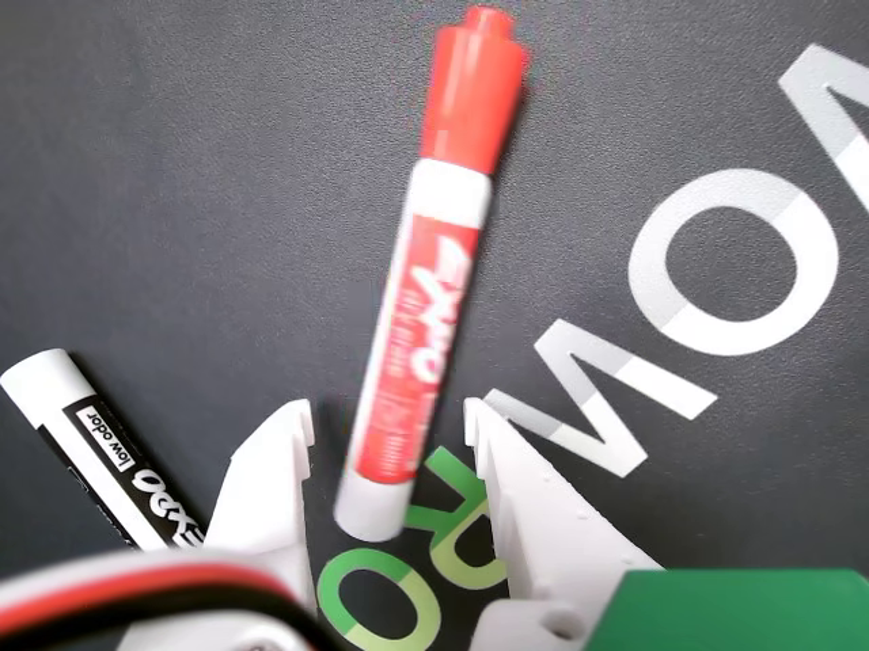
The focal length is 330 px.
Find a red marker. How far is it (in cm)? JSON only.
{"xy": [475, 87], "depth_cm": 8.3}
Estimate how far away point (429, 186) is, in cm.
9.0
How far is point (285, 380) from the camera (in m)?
0.129
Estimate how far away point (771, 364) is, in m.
0.089
